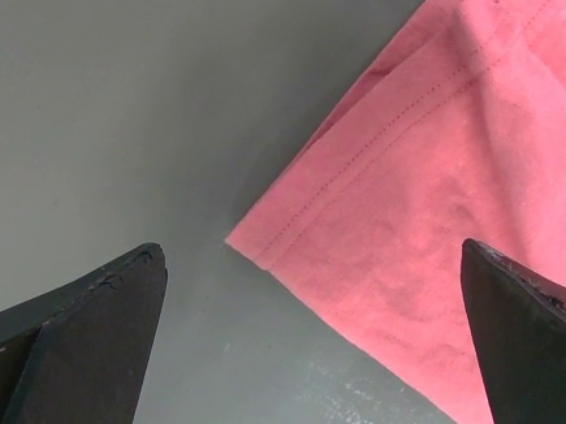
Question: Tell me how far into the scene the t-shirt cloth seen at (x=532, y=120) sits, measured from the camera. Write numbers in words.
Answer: sixteen centimetres

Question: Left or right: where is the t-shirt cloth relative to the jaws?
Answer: right

